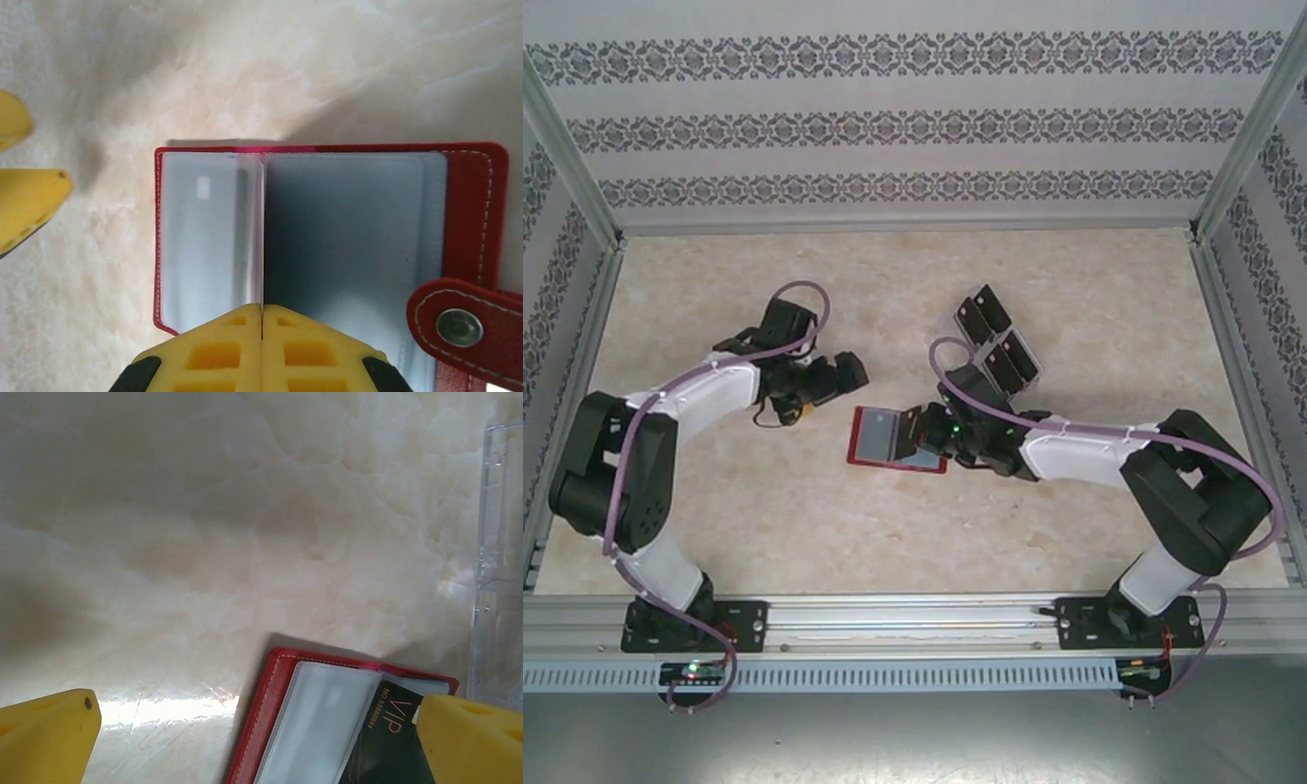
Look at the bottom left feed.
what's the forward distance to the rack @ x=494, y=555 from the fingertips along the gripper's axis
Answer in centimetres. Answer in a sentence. Along where the gripper points, the separation between its tips and the rack @ x=494, y=555 is 14.0 centimetres.
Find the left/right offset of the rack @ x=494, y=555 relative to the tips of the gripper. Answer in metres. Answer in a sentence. The lateral offset of the rack @ x=494, y=555 from the gripper fingertips is 0.163 metres right.
